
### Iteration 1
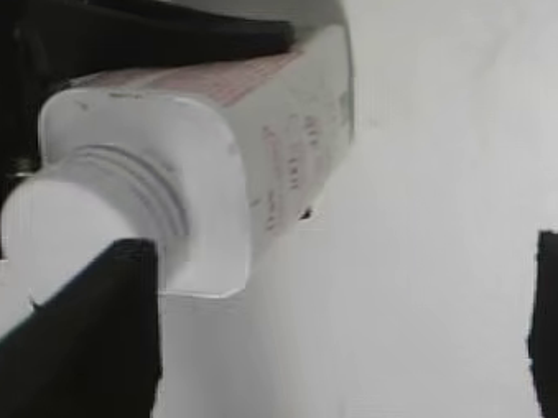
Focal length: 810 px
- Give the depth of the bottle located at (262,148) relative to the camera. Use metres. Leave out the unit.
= 0.212
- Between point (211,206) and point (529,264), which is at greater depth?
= point (529,264)
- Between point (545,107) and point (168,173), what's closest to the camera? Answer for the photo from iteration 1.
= point (168,173)

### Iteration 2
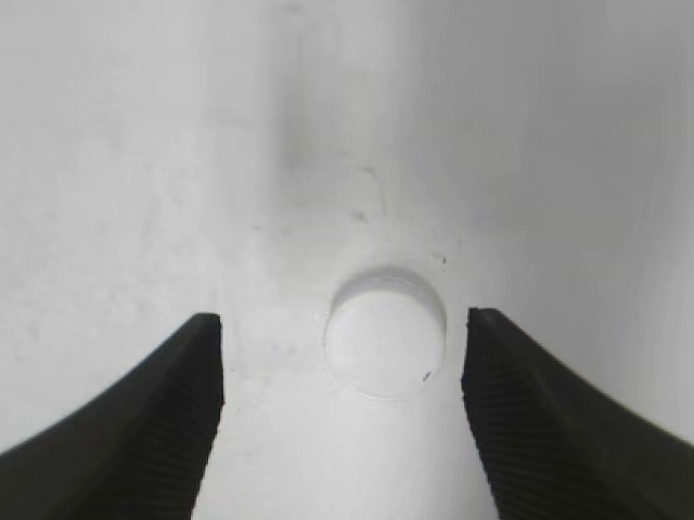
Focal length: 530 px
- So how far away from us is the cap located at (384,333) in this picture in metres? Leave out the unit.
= 0.179
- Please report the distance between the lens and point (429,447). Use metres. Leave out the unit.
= 0.195
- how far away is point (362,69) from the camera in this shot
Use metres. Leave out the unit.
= 0.160
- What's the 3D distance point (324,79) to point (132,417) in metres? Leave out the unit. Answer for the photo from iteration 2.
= 0.116
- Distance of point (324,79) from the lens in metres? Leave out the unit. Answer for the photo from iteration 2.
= 0.163
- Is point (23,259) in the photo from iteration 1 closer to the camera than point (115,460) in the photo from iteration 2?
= No.
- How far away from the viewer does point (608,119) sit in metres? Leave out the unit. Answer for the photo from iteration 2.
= 0.155
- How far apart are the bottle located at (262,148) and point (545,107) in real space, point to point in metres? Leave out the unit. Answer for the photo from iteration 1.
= 0.108
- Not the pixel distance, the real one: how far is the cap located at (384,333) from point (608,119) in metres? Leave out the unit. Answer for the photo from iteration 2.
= 0.094
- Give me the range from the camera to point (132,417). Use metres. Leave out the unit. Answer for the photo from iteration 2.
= 0.078
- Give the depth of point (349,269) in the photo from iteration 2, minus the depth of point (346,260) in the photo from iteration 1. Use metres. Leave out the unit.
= -0.144
